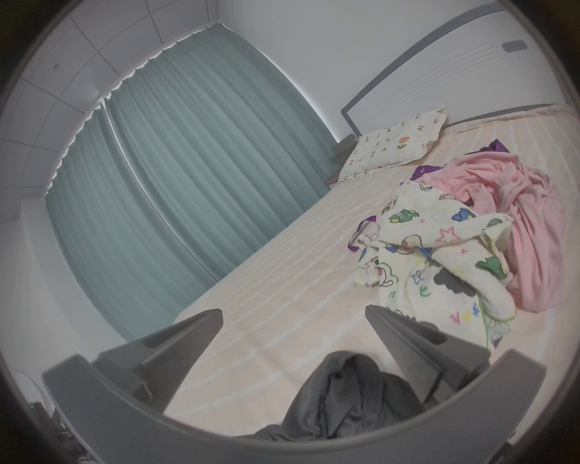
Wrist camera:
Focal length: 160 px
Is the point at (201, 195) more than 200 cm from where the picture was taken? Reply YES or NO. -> NO.
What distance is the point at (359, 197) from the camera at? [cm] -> I'd estimate 59.6 cm.
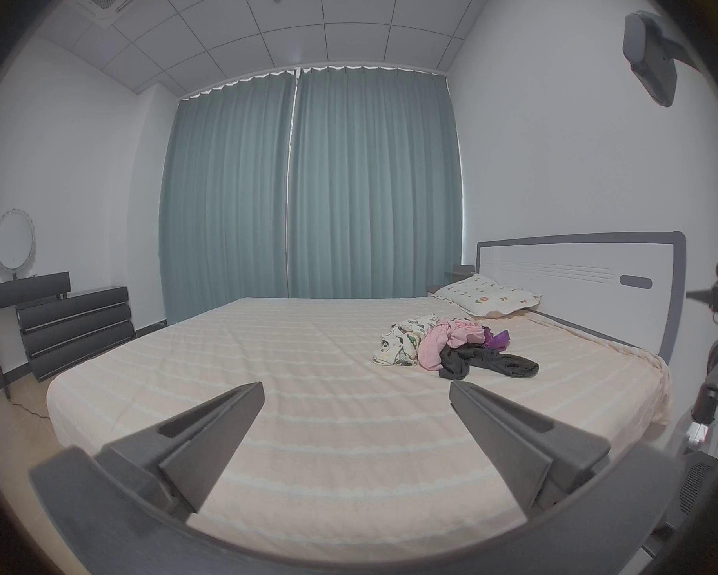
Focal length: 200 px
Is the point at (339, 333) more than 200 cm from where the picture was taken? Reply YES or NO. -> NO.
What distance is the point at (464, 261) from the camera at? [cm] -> I'd estimate 184.1 cm.
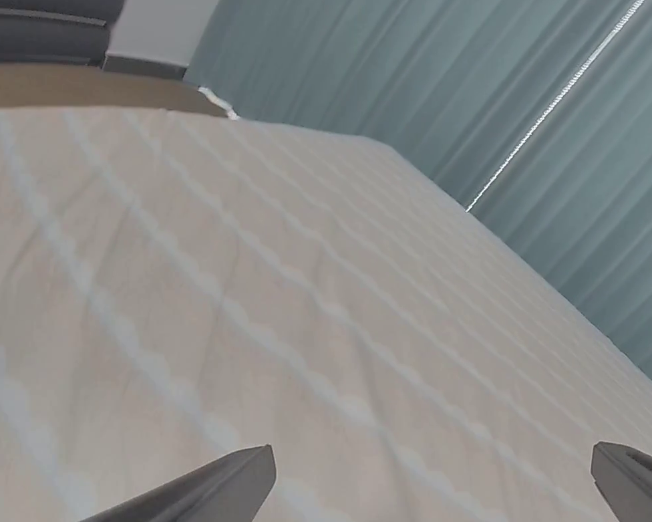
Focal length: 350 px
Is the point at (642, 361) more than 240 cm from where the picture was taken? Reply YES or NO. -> NO.
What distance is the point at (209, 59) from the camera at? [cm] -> I'd estimate 179.2 cm.
